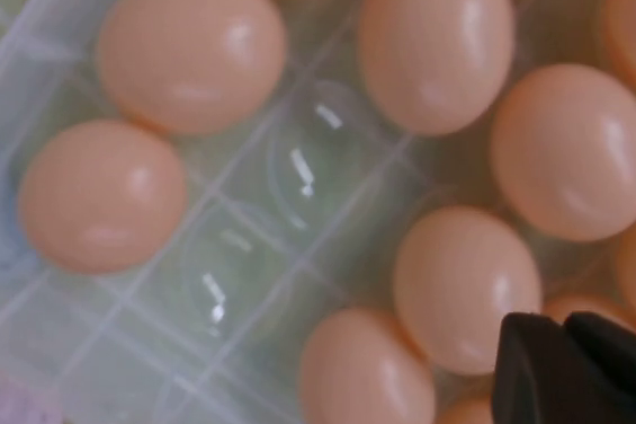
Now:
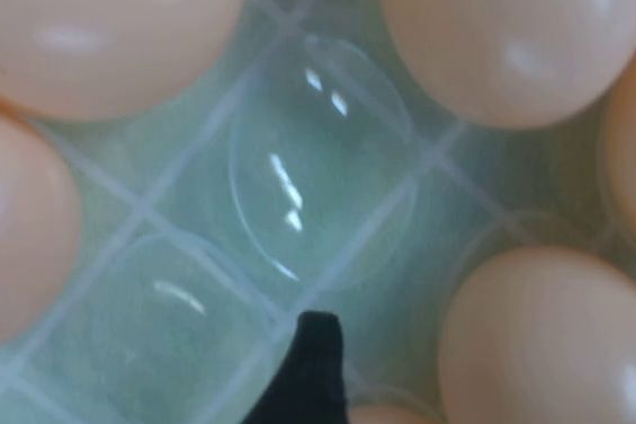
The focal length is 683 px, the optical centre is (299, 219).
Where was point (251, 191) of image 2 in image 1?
[280, 176]
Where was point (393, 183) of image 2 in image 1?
[369, 170]
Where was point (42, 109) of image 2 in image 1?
[176, 127]
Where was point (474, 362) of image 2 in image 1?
[416, 272]
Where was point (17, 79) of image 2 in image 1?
[167, 111]
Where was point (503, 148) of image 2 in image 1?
[437, 148]
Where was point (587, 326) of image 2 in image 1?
[478, 248]
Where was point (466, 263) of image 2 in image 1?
[415, 221]
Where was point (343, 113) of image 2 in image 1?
[339, 128]
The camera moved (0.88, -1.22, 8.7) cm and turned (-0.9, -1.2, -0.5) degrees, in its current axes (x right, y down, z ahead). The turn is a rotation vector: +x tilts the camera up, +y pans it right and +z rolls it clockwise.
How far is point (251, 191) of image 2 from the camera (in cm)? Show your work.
In image 1: (280, 176)
Lens distortion: small
Corrected for the turn = (280, 176) rotated by (0.9, 1.2, 0.5) degrees = (295, 165)
Parallax in x = 295 − 251 = 44 px
Pixels from centre = 295 − 299 = -4 px
Depth = (focal length × move right − pixels from centre × move ahead) / parallax = (683 × 0.88 − (-4) × 8.7) / 44 = (601.04 − (-34.8)) / 44 = 635.84 / 44 = 14.5 cm
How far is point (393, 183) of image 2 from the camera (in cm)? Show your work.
In image 1: (369, 170)
Lens distortion: small
Corrected for the turn = (369, 170) rotated by (0.9, 1.2, 0.5) degrees = (384, 160)
Parallax in y = 160 − 183 = -23 px
Pixels from centre = 160 − 219 = -59 px
Depth = (focal length × move down − pixels from centre × move ahead) / parallax = (683 × (-1.22) − (-59) × 8.7) / (-23) = (-833.26 − (-513.3)) / (-23) = -319.96 / (-23) = 13.9 cm
